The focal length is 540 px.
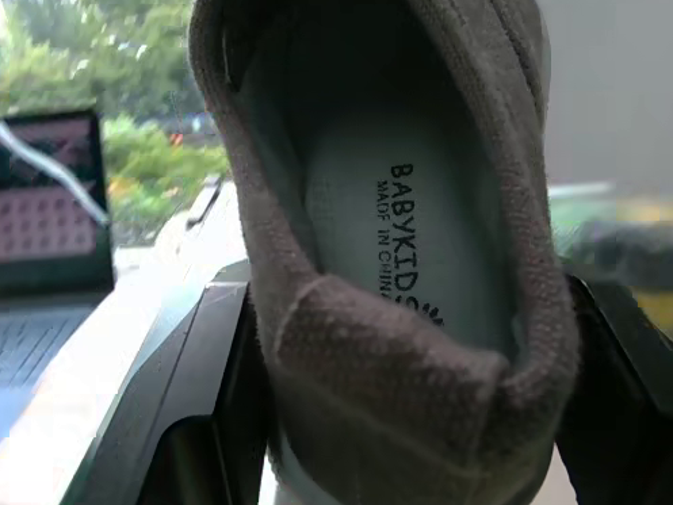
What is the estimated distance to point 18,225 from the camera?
60.0 centimetres

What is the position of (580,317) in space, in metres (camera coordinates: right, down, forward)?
(0.034, 0.009, 0.074)

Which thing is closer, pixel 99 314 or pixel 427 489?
pixel 427 489

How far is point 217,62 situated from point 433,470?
65 mm

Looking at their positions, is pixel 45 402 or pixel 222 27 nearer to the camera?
pixel 222 27

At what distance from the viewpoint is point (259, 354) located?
0.079 metres

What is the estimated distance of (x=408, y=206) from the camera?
10.2 cm

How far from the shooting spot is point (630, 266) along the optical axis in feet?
1.211

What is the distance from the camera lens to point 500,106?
0.066 m

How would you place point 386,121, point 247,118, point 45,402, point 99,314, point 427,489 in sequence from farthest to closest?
point 99,314 > point 45,402 > point 386,121 > point 247,118 > point 427,489

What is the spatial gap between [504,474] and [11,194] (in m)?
0.668

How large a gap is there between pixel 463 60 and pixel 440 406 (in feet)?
0.135

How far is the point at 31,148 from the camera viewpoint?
59.9 cm

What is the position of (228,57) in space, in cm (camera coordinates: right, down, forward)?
(-1.7, -3.1, 8.5)

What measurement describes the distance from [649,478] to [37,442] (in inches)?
12.22

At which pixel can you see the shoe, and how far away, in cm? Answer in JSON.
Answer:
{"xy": [392, 228], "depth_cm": 10.1}

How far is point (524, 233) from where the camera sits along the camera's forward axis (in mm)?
64

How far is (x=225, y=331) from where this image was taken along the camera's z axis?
7.4cm
